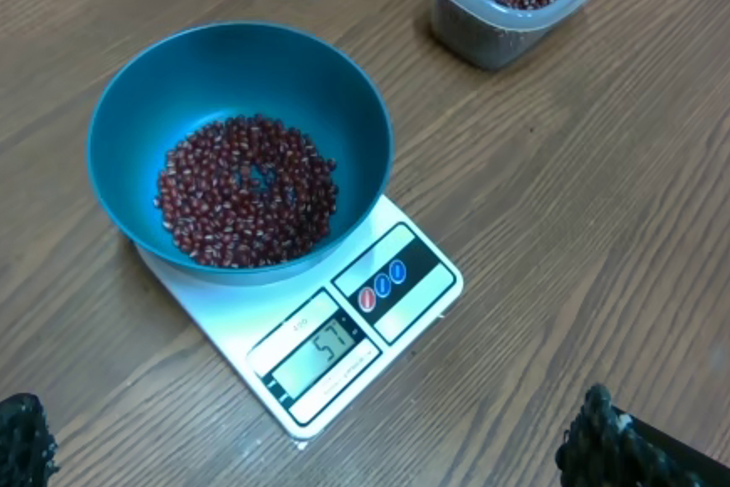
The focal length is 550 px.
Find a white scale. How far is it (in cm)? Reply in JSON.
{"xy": [333, 333], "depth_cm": 33.9}
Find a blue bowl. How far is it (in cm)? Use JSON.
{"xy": [240, 150], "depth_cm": 35.5}
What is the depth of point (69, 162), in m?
0.405
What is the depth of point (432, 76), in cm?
46.3
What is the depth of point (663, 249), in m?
0.400
